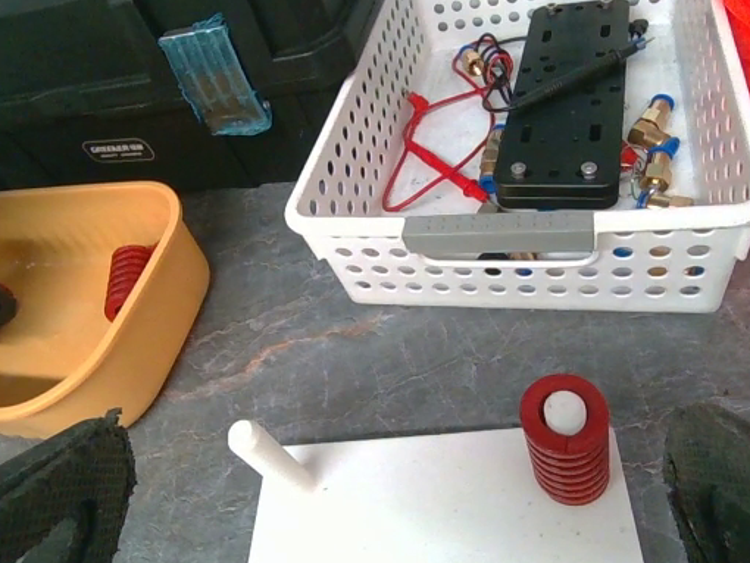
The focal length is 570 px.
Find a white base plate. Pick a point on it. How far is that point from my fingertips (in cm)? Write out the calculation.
Where the fingertips would meet: pixel (382, 441), depth ~ 9.6 cm
White base plate: pixel (438, 525), depth ~ 23.1 cm
Forward = object depth - fingertip depth = 23.1 - 9.6 = 13.5 cm
Right of the fingertips ~ 2.4 cm
Down from the fingertips ~ 8.1 cm
Straight-line distance = sqrt(forward**2 + right**2 + down**2) = sqrt(13.5**2 + 2.4**2 + 8.1**2) = 15.9 cm
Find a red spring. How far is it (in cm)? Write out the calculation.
Pixel: (568, 444)
Opposite edges: (525, 439), (608, 439)
Span in the image = 608 - 525 = 83 px
Real span ~ 2.7 cm
Depth = focal length * real span / span in the image = 570 * 2.7 / 83 = 18.5 cm
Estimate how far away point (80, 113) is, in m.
0.382
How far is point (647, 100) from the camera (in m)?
0.373
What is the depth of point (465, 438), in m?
0.251
